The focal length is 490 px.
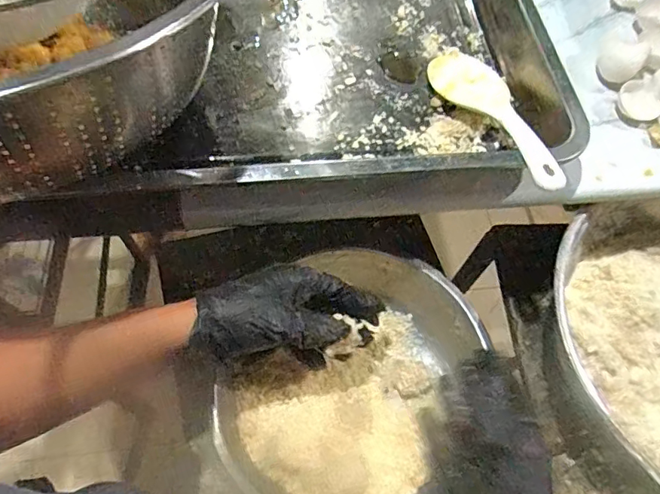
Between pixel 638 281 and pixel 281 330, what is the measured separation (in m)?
0.362

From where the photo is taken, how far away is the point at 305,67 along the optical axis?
45.7 centimetres

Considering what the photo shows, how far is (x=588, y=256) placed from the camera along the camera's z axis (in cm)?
51.0

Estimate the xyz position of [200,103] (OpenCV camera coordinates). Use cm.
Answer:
(-10.9, -12.1, 41.5)

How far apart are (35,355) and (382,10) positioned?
16.85 inches

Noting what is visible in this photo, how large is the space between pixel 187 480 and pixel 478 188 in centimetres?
35.3

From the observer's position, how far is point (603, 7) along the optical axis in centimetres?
52.4

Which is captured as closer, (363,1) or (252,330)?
(252,330)

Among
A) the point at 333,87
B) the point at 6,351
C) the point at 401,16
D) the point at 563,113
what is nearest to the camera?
the point at 6,351

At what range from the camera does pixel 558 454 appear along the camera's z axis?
0.456m

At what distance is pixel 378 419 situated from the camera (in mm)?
453

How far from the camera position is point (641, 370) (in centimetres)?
43.9

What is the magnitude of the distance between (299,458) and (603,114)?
409 mm

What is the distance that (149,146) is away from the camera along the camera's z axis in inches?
13.10

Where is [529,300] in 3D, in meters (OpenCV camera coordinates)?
(0.209, 0.056, 0.518)

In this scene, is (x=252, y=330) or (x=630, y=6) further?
(x=630, y=6)

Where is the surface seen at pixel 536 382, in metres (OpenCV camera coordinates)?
(0.204, 0.135, 0.490)

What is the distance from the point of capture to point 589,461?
1.483 feet

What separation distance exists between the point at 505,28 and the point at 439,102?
11.2 cm

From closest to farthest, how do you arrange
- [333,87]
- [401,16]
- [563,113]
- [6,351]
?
[6,351] < [563,113] < [333,87] < [401,16]

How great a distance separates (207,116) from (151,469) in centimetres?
31.0

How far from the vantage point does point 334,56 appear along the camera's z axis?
468 millimetres

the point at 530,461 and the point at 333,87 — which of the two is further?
the point at 333,87
